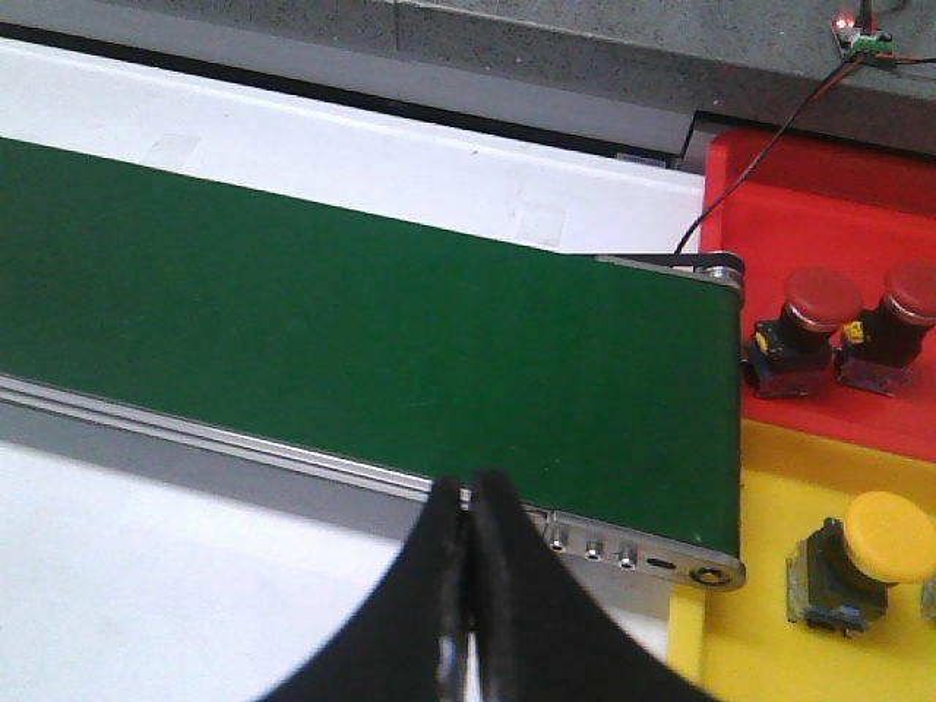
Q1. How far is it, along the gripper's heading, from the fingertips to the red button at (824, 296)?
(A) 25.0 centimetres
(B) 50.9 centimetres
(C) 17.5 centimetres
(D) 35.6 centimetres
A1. A

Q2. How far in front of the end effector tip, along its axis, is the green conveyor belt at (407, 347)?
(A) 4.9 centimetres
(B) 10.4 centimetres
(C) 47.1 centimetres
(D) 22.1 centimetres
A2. D

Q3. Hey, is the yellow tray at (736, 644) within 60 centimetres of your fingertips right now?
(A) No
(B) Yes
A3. B

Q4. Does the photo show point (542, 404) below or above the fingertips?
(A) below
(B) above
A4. B

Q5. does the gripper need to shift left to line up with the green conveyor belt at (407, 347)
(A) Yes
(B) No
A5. A

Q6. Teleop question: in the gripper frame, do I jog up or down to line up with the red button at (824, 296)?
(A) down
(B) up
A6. A

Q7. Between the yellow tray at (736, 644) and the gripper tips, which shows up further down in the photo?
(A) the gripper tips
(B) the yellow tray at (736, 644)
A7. B

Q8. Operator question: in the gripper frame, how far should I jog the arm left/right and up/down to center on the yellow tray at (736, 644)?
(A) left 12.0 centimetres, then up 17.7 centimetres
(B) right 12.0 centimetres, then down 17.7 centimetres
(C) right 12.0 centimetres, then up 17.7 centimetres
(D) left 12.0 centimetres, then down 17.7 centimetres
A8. B

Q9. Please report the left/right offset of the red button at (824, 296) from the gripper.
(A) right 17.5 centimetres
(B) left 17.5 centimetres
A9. A

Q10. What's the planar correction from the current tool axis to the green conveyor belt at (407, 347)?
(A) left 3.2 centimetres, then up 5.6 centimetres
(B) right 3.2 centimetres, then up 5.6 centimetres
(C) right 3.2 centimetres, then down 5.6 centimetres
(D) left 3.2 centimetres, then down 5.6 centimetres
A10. D

